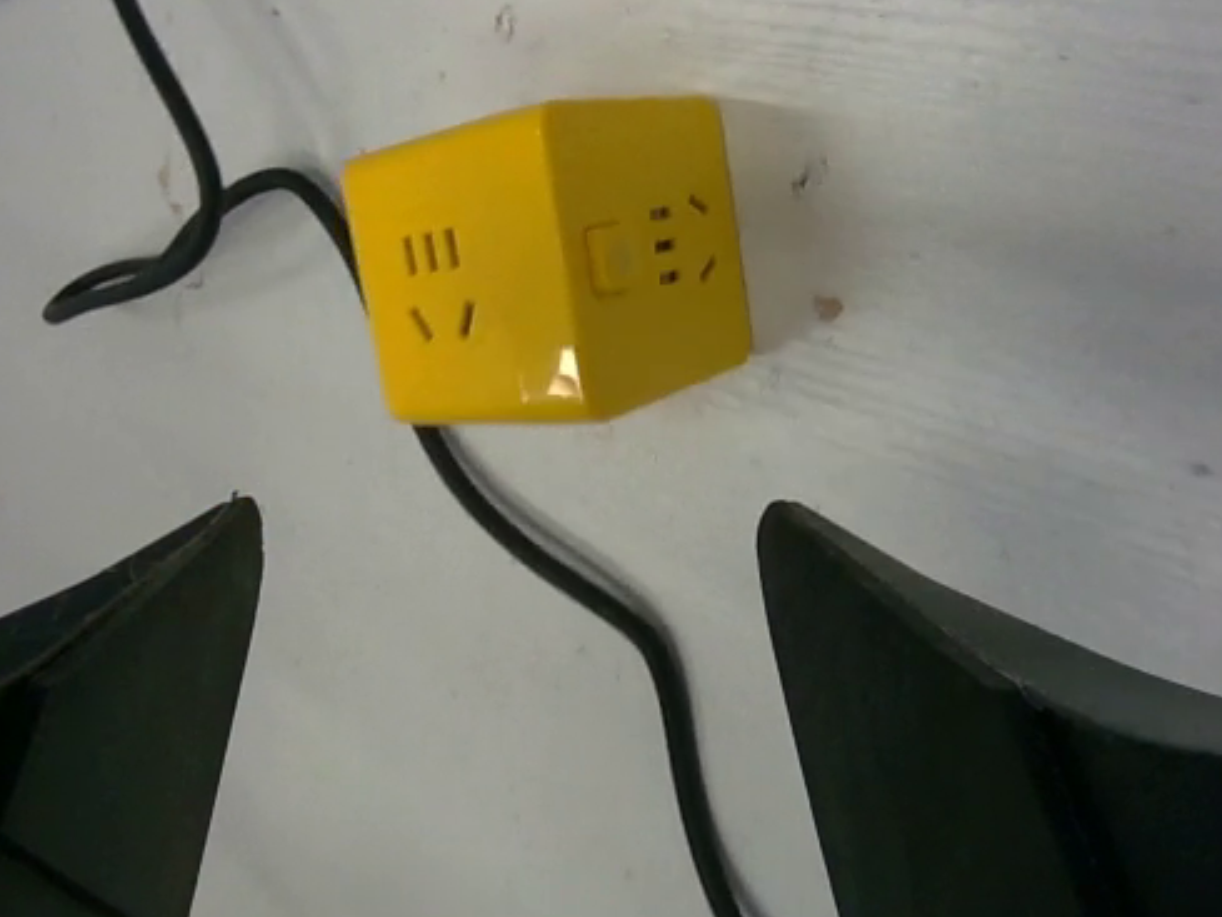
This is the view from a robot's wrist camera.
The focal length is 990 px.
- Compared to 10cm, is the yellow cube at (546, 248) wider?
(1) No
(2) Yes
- 1
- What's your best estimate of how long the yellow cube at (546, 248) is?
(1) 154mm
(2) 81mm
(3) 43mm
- 2
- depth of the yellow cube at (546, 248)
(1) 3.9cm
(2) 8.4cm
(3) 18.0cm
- 3
